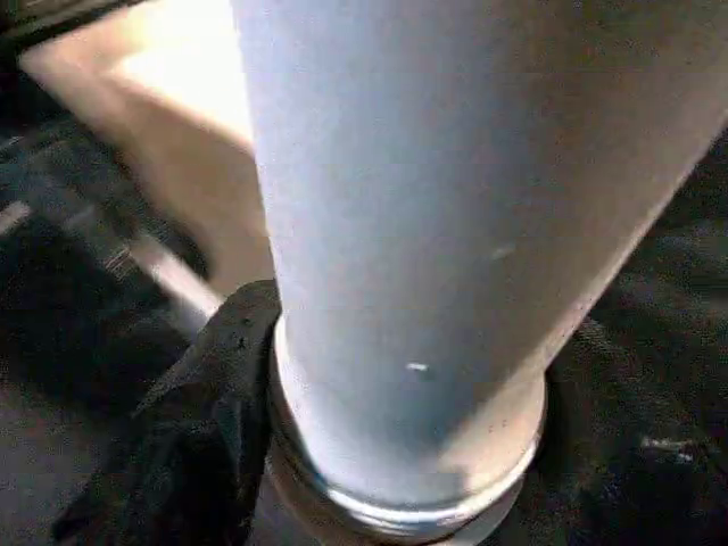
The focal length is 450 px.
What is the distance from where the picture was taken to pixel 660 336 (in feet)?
0.626

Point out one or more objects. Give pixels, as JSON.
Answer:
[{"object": "upright leg", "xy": [431, 228]}]
